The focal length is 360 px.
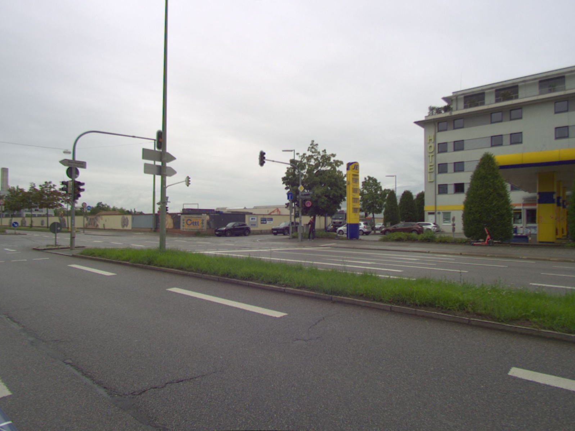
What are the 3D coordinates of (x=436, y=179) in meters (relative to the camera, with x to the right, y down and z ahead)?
(19.84, -4.67, 49.71)

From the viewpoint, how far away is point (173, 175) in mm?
11500

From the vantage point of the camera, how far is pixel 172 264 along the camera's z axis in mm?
9604

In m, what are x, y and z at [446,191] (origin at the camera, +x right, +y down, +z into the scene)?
(22.31, -3.24, 52.67)

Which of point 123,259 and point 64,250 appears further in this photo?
point 64,250

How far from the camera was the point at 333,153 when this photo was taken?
3249 cm

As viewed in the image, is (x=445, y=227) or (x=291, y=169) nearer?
(x=291, y=169)

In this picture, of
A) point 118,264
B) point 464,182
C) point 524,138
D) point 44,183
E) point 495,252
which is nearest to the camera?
point 118,264

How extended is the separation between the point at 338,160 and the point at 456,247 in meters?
14.5

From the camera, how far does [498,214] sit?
2186 centimetres

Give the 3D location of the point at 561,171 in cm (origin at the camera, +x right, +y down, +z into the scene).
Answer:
(1850, -293, 2591)

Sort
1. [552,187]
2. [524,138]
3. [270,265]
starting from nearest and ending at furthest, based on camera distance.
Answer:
[270,265], [552,187], [524,138]

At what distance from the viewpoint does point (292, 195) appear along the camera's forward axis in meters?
30.2

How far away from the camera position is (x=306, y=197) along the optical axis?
90.9 ft

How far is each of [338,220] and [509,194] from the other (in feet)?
107

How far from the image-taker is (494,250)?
62.9 ft

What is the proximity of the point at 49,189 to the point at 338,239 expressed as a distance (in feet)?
156

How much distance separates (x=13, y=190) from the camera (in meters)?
67.7

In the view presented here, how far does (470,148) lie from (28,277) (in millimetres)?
49668

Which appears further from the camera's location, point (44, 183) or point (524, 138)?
point (44, 183)

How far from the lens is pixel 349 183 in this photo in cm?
2800

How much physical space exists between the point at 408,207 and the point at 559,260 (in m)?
37.0

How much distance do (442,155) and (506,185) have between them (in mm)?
28383
